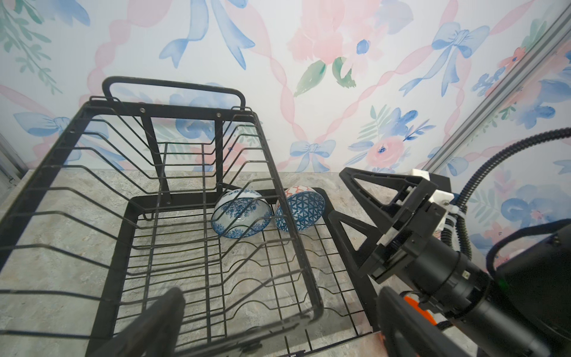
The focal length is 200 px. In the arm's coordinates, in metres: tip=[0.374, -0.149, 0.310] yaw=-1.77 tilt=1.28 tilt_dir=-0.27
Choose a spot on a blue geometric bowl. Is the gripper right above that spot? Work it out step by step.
Blue geometric bowl: at (301, 210)
Spot straight below the gripper: below the picture
Offset right in the picture ≈ 0.107 m
Offset up in the picture ≈ 0.258 m
Picture right, in the arm's axes = (cos(yaw), sin(yaw)) = (cos(-1.77), sin(-1.77)) = (-0.198, -0.980)
Picture up, in the arm's axes = (-sin(yaw), cos(yaw)) = (0.980, -0.198)
Move = offset right × picture right + offset up × picture up = 0.107 × (-0.198, -0.980) + 0.258 × (0.980, -0.198) = (0.232, -0.156) m
Goal = tip + move = (0.374, -0.149) + (0.232, -0.156) = (0.606, -0.305) m
Distance to move = √(0.232² + (-0.156)²) = 0.280 m
Lined up (within 0.02 m)? 0.280 ≥ 0.02, so no
